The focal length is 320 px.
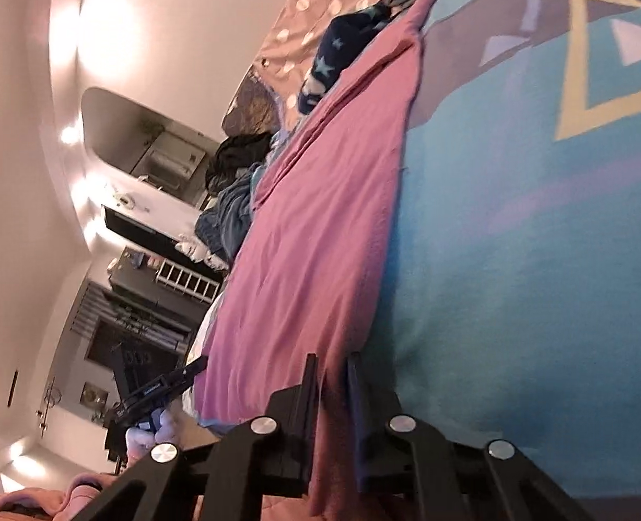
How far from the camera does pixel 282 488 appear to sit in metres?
0.063

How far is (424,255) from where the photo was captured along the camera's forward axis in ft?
0.427

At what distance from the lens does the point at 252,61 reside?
5.000 ft

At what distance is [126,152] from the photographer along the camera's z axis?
3523mm

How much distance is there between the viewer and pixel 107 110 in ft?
8.360

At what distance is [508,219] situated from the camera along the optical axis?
99mm

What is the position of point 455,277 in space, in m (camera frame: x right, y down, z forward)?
(0.049, 0.006, 0.111)

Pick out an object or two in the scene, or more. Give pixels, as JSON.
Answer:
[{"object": "pink garment", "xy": [316, 233]}]

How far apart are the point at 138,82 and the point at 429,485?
2.549 metres

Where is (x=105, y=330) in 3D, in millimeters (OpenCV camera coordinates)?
(-3712, 1129, 4552)

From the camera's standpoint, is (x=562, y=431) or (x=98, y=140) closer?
(x=562, y=431)

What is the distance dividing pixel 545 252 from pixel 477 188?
46 mm

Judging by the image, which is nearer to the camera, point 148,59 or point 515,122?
point 515,122

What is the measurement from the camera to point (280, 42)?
1273 millimetres

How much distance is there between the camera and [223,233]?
51.56 inches

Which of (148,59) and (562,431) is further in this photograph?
(148,59)

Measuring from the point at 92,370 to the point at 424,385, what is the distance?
624.3cm

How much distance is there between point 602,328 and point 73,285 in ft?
17.746
